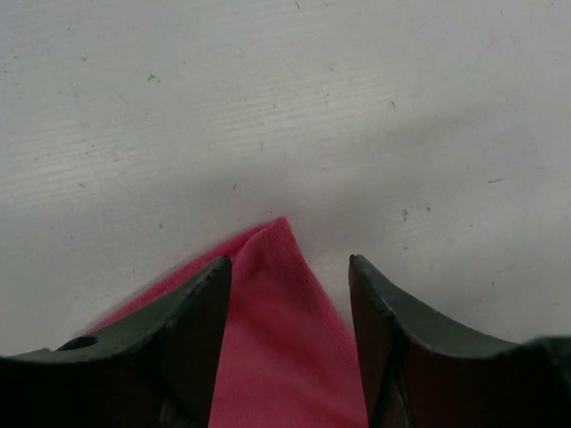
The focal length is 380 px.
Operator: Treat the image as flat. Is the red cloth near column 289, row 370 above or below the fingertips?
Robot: below
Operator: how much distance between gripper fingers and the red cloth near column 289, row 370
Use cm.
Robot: 9.2 cm
